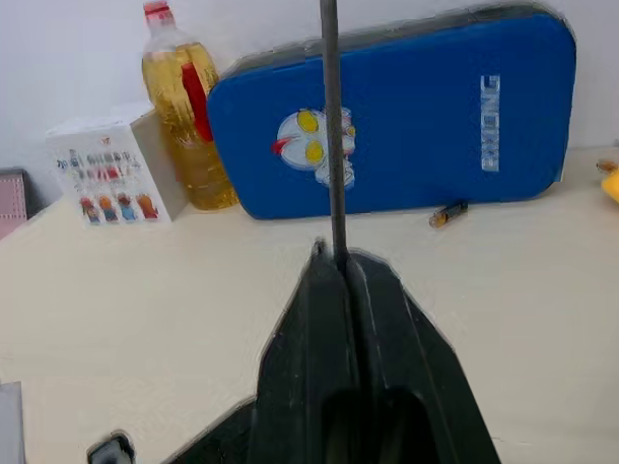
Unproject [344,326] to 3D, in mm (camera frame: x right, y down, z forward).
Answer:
(6, 16, 66)

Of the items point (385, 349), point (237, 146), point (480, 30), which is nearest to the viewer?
point (385, 349)

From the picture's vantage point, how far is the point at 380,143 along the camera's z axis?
1.399ft

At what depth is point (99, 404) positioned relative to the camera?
12.87 inches

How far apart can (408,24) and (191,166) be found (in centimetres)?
32.2

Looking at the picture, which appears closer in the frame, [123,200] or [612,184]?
[612,184]

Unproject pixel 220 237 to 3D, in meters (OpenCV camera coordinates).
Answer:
(-0.114, 0.007, 0.514)

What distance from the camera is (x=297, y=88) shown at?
0.407 m

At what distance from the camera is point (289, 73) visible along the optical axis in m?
0.399

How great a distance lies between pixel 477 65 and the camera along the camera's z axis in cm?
36.4

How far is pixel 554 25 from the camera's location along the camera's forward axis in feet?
1.115

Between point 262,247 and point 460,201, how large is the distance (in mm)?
232

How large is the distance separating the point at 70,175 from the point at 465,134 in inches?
20.64

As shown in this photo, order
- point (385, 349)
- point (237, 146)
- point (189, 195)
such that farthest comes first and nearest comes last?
point (189, 195) → point (237, 146) → point (385, 349)

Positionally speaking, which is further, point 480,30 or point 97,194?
point 97,194

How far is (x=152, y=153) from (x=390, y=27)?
337 millimetres

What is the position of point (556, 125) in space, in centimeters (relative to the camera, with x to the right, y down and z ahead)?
(23.6, -10.2, 38.5)

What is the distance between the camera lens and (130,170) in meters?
0.538

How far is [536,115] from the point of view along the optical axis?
383 millimetres

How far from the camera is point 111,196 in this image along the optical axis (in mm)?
572

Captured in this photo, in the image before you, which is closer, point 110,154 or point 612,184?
point 612,184

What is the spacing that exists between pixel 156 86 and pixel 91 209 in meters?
0.223

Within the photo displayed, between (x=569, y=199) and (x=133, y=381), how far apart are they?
471mm
